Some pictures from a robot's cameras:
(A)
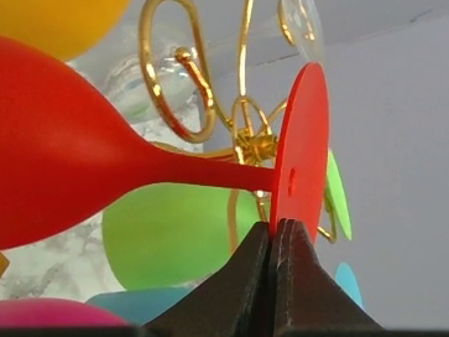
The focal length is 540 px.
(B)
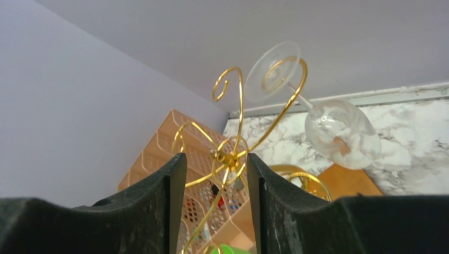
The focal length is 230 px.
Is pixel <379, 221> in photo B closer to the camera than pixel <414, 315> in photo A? yes
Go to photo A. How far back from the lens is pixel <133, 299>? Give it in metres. 0.347 meters
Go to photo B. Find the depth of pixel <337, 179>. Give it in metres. 0.459 meters
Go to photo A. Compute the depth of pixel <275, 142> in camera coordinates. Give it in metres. 0.280 meters
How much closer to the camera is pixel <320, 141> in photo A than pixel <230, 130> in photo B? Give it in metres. 0.705 meters
